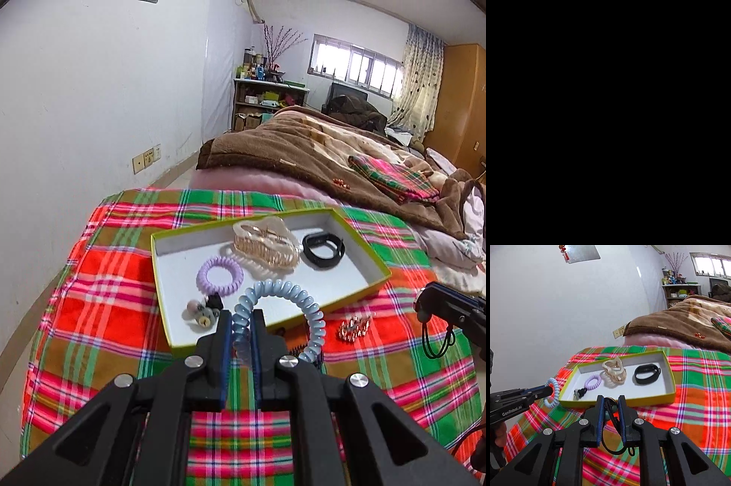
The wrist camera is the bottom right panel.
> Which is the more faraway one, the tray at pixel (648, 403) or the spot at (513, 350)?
spot at (513, 350)
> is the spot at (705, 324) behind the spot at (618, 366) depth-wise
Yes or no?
Yes
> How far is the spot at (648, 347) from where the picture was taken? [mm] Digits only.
388
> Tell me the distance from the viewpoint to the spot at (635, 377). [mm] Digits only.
278
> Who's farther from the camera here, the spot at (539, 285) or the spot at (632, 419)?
spot at (539, 285)
